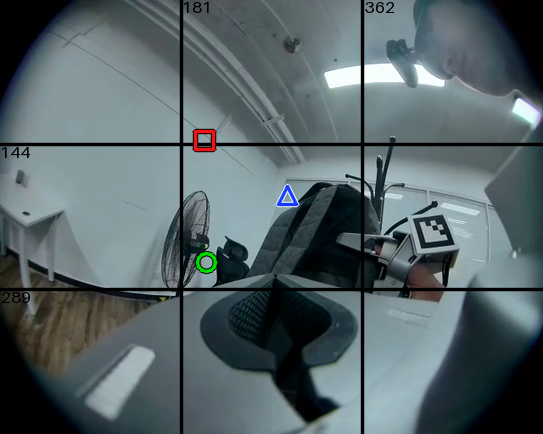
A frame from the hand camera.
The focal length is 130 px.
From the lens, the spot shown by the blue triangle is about 207 cm away.
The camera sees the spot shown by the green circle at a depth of 155 cm.
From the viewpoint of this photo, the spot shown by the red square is 127 cm away.
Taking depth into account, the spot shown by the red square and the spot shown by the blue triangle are 143 cm apart.
